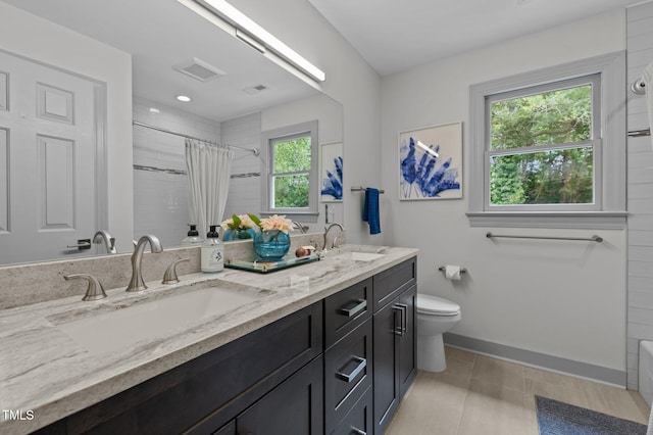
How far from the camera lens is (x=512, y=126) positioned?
233 centimetres

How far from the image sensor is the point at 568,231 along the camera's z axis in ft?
6.81

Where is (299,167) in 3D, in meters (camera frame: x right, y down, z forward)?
(-0.16, -0.30, 1.78)

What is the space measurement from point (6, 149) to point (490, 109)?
280 centimetres

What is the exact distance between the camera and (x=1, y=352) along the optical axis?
0.53m

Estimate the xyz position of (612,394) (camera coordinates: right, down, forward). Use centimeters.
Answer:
(179, 110, 185)

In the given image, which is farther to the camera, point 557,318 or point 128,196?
point 557,318

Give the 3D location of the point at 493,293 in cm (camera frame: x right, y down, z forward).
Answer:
(131, 60, 234)

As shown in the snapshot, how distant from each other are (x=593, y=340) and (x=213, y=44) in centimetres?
287

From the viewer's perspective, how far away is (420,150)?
262cm

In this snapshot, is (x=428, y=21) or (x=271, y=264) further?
(x=428, y=21)

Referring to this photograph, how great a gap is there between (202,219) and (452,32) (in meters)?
2.19

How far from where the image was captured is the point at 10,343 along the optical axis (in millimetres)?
569

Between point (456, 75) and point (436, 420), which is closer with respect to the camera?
point (436, 420)

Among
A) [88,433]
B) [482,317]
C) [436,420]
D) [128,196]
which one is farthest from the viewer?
[482,317]

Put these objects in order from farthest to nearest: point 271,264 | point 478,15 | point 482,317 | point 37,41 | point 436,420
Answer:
point 482,317
point 478,15
point 436,420
point 271,264
point 37,41

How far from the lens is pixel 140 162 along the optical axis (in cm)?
106

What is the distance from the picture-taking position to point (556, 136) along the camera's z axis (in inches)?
86.0

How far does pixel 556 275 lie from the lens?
2.12 m

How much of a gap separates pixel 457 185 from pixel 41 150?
2.47 m

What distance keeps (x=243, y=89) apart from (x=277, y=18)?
1.75 feet

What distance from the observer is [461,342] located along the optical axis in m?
2.46

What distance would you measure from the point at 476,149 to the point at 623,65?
94cm
